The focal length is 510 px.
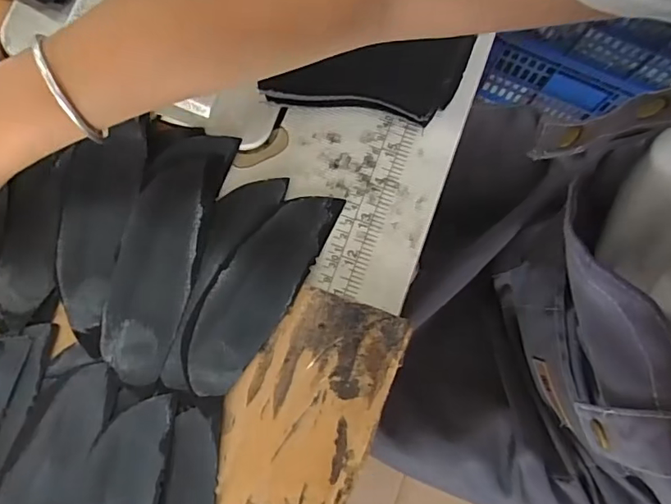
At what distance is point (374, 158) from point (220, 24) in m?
0.137

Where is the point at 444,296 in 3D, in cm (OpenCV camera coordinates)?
(9.8, 4.0, 45.6)

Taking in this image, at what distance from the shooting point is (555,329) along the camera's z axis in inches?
15.63

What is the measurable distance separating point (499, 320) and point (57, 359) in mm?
361

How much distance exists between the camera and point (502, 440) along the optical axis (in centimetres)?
44.0

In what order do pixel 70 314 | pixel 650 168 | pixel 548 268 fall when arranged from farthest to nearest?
pixel 548 268, pixel 70 314, pixel 650 168

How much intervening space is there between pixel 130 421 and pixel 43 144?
15.9 cm

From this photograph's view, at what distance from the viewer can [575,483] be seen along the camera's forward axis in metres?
0.429

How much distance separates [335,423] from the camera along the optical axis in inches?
11.71

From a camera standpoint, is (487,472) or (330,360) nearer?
(330,360)

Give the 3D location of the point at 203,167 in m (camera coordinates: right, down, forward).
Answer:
(-0.084, -0.054, 0.323)

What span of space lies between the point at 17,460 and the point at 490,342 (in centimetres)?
37.3

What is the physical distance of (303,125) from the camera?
0.335 meters

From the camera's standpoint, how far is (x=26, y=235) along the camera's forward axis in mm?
304

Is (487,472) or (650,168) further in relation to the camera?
(487,472)

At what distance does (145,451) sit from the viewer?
29.0cm

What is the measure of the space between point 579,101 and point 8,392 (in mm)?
531

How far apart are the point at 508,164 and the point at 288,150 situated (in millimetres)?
278

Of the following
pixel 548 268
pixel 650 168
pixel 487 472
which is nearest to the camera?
pixel 650 168

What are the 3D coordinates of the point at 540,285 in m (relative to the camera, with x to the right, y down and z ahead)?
(0.166, 0.027, 0.409)

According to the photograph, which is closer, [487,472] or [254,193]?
[254,193]

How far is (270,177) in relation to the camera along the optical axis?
12.92 inches

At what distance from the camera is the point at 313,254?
0.318 m
